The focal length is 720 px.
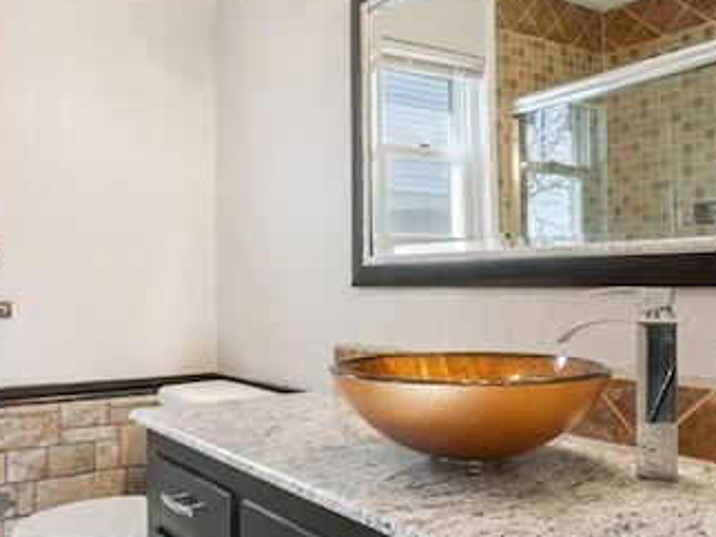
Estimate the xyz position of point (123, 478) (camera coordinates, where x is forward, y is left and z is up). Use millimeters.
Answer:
(2358, 796, -706)

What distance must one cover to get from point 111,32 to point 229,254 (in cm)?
86

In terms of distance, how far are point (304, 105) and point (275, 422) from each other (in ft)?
3.51

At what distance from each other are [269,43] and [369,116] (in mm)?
641

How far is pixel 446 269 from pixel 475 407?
2.30 feet

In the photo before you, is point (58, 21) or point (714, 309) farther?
point (58, 21)

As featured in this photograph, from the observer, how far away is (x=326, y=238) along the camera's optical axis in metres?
2.07

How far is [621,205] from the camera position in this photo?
1327 millimetres

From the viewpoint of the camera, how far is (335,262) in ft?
6.67

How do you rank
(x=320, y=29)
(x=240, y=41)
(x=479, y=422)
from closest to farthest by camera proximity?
(x=479, y=422)
(x=320, y=29)
(x=240, y=41)

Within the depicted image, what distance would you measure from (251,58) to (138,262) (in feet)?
2.62

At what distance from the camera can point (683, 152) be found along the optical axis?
1.25 meters

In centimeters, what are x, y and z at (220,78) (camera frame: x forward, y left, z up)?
(262, 51, 69)

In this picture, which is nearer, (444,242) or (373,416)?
(373,416)

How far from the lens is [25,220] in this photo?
2.23 m

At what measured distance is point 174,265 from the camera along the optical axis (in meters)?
2.54

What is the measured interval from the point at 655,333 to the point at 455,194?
2.23ft

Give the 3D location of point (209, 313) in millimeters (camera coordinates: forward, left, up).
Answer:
(2610, 551, -167)

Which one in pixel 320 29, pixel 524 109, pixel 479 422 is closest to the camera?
pixel 479 422

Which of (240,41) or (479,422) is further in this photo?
(240,41)

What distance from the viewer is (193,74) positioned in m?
2.61

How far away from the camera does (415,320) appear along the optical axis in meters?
1.75

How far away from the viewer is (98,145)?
2.39m
